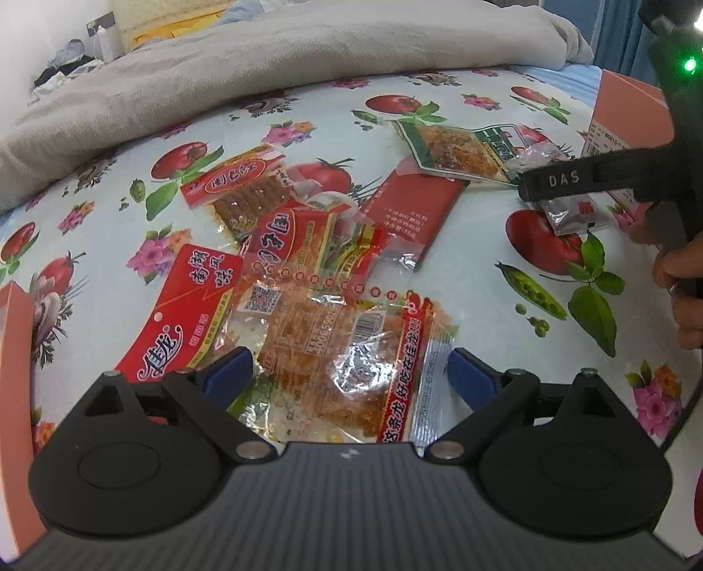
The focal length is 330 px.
1. Determine whether the spot at (199, 178) or the spot at (159, 99) is closer to the camera.
spot at (199, 178)
2. Quick one: the spot at (564, 276) or the spot at (181, 475), which is farther out from the camera?
spot at (564, 276)
3. Could you estimate how far the spot at (447, 104) is from the camera? Give it in cm. No need to be exact. Just the number.
36
4. quick check: the spot at (481, 356) or the spot at (297, 163) closer to cam?
spot at (481, 356)
5. I want to know how far the spot at (447, 104) is from the spot at (181, 475). Give it in cm. No need to be exact. Just the number.
43
